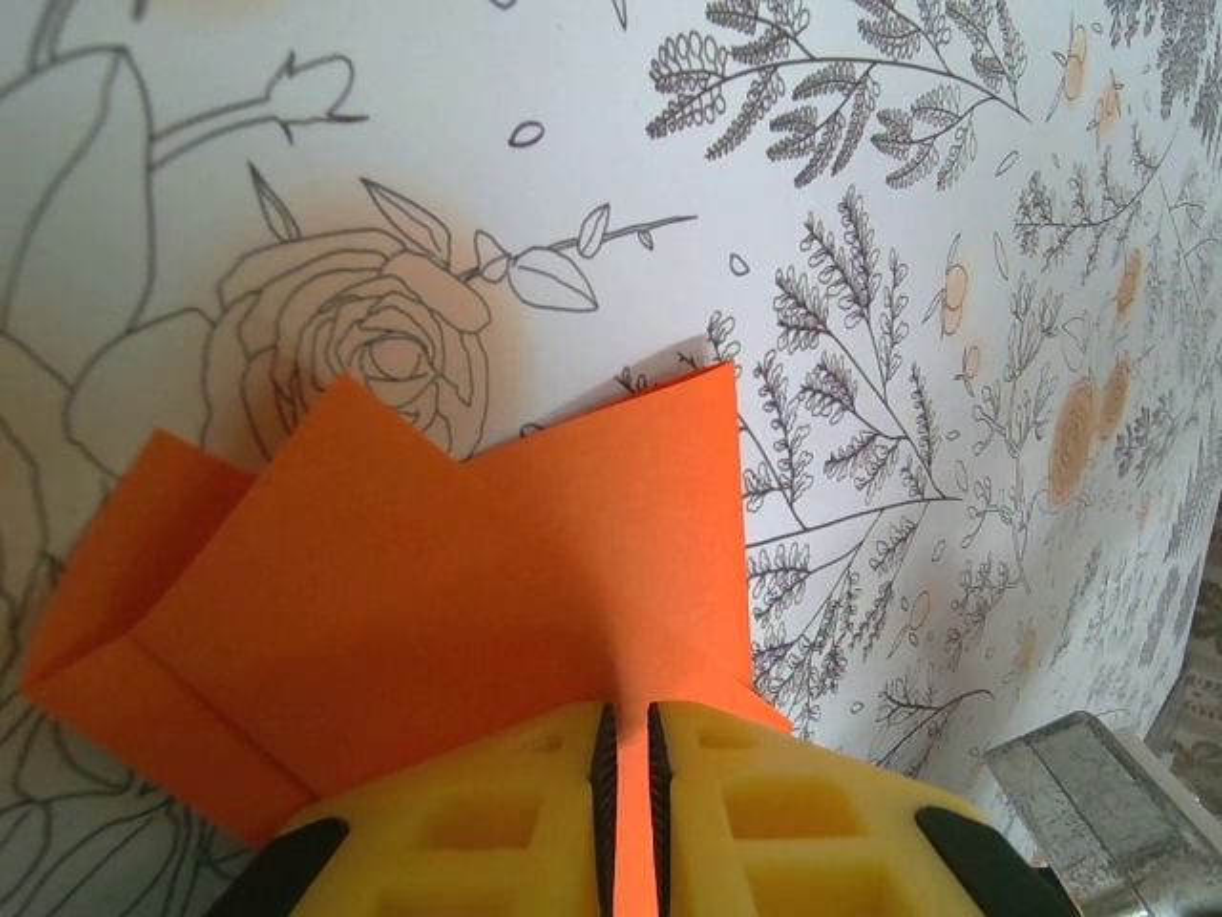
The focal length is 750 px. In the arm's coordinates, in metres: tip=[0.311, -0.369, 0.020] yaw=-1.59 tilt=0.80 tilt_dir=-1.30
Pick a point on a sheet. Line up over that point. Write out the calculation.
Sheet: pixel (930, 211)
Spot straight below the gripper: (606, 717)
Error right in the picture ≈ 0.078 m
Error up in the picture ≈ 0.066 m
Picture right, in the arm's axes = (cos(yaw), sin(yaw)) = (cos(-1.59), sin(-1.59)) = (-0.019, -1.000)
Picture up, in the arm's axes = (-sin(yaw), cos(yaw)) = (1.000, -0.019)
Move = error right * picture right + error up * picture up = 0.078 * (-0.019, -1.000) + 0.066 * (1.000, -0.019) = (0.065, -0.079) m
New position = tip + move = (0.311, -0.369) + (0.065, -0.079) = (0.376, -0.448) m
Distance to move = sqrt(0.065^2 + (-0.079)^2) = 0.102 m
Already lined up (within 0.02 m)? 0.102 >= 0.02, so no
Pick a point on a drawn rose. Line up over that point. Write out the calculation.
Drawn rose: pixel (1075, 425)
Spot straight below the gripper: (606, 717)
Error right in the picture ≈ 0.190 m
Error up in the picture ≈ 0.010 m
Picture right, in the arm's axes = (cos(yaw), sin(yaw)) = (cos(-1.59), sin(-1.59)) = (-0.019, -1.000)
Picture up, in the arm's axes = (-sin(yaw), cos(yaw)) = (1.000, -0.019)
Move = error right * picture right + error up * picture up = 0.190 * (-0.019, -1.000) + 0.010 * (1.000, -0.019) = (0.006, -0.190) m
New position = tip + move = (0.311, -0.369) + (0.006, -0.190) = (0.317, -0.559) m
Distance to move = sqrt(0.006^2 + (-0.190)^2) = 0.190 m
Already lined up (within 0.02 m)? 0.190 >= 0.02, so no
